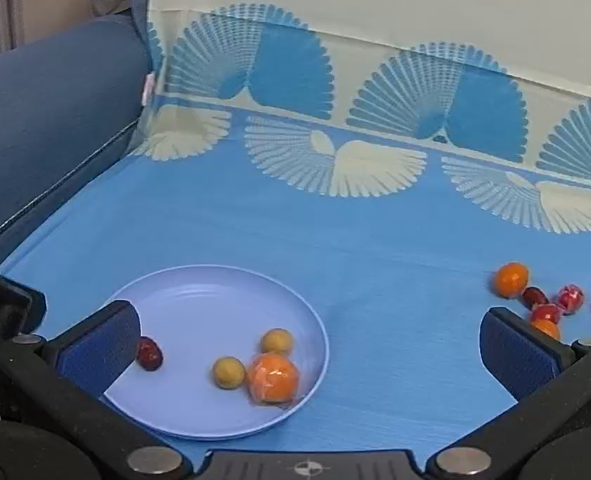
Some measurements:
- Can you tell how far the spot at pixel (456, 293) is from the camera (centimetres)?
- about 53.8 cm
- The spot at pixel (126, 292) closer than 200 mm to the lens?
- no
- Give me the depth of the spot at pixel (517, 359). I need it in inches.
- about 4.4 in
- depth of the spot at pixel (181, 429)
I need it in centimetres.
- about 37.0 cm
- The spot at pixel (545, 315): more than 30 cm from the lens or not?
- yes
